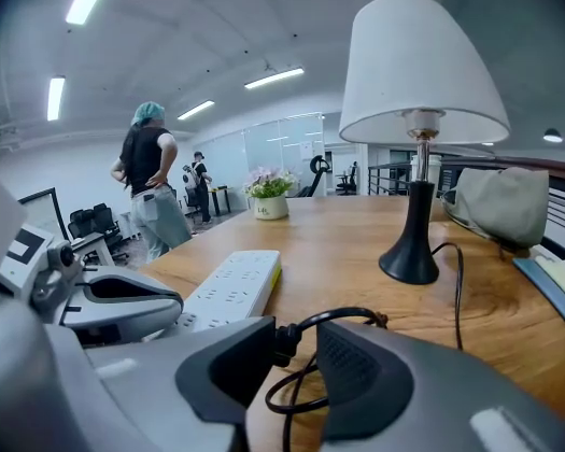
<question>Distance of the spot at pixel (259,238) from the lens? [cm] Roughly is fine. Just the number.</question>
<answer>41</answer>
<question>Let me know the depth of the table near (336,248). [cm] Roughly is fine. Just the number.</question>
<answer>31</answer>
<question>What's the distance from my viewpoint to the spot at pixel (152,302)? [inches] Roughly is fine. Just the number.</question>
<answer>4</answer>
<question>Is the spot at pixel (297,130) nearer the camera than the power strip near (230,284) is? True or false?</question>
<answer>False</answer>
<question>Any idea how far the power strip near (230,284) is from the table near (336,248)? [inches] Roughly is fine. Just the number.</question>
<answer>8</answer>
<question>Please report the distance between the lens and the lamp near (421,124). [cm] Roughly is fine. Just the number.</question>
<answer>14</answer>
